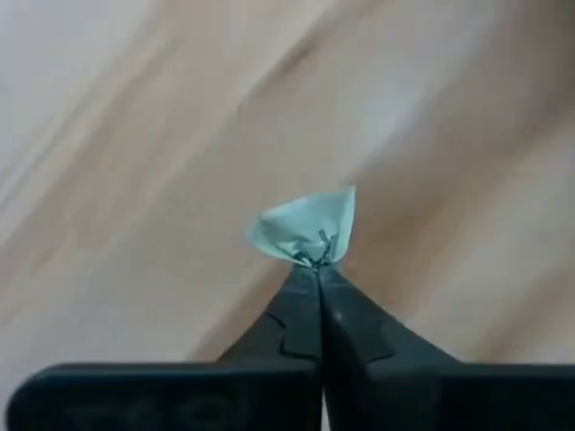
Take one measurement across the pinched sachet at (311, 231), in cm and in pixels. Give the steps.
Physical size ≈ 3.3 cm
Edges: (255, 245), (353, 222)
Size in pixels = √((353 − 255)² + (245 − 222)²) = 101 px
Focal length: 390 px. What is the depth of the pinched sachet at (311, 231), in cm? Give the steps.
Distance = focal length × physical size ÷ size in pixels = 390 × 3.3 ÷ 101 = 12.7 cm
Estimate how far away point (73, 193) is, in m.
0.126
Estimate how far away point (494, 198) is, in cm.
12.9
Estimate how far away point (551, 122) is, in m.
0.129
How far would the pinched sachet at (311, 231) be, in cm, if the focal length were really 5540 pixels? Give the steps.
Distance = focal length × physical size ÷ size in pixels = 5540 × 3.3 ÷ 101 = 181.0 cm
